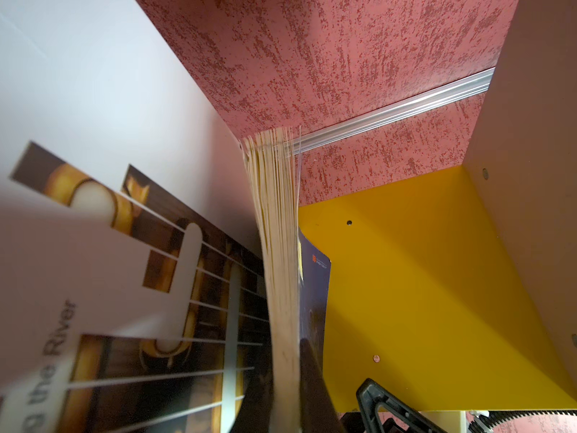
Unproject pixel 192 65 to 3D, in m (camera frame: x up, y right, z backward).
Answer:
(0.222, -0.151, -0.379)

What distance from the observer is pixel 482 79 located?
58.6cm

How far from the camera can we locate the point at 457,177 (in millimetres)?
263

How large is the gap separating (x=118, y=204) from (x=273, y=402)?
0.076 meters

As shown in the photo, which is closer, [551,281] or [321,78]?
[551,281]

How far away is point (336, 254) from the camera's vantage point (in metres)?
0.272

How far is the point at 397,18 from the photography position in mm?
372

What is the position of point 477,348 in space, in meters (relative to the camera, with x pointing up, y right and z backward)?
(-0.099, 0.152, -0.198)

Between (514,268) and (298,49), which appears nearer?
(514,268)

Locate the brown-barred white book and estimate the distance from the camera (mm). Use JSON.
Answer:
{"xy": [92, 262], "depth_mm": 68}

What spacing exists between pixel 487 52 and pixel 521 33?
0.504 m

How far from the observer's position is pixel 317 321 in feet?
0.713

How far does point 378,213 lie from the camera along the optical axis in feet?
0.904

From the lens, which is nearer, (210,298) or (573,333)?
(210,298)

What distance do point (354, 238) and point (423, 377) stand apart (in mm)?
129

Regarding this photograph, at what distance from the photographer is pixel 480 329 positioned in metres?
0.202

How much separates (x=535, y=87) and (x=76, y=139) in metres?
0.227

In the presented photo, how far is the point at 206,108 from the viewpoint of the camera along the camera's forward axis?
0.462 feet
